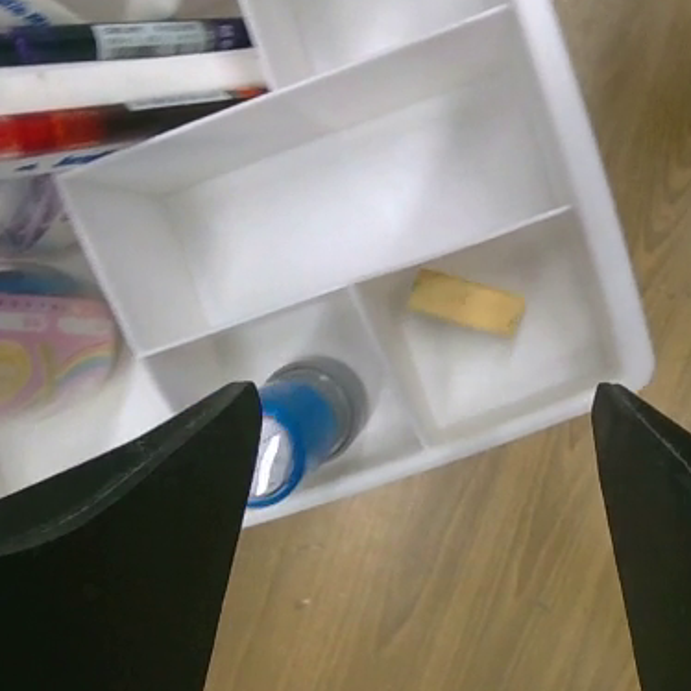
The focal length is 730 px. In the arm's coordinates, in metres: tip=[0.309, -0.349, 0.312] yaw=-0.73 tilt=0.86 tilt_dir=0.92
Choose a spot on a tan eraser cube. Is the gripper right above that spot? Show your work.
Tan eraser cube: at (440, 296)
Going straight down, the gripper lands at: (462, 360)
Error right in the image ≈ -0.005 m
Error up in the image ≈ 0.021 m
Image right, in the arm's axes = (cos(yaw), sin(yaw)) = (cos(-0.73), sin(-0.73)) = (0.745, -0.667)
Image up, in the arm's axes = (-sin(yaw), cos(yaw)) = (0.667, 0.745)
Move = error right * image right + error up * image up = -0.005 * (0.745, -0.667) + 0.021 * (0.667, 0.745) = (0.010, 0.019) m
Target = tip + move = (0.309, -0.349) + (0.010, 0.019) = (0.319, -0.330) m
Distance to move = sqrt(0.010^2 + 0.019^2) = 0.021 m
Lined up (within 0.02 m)? 0.021 >= 0.02, so no
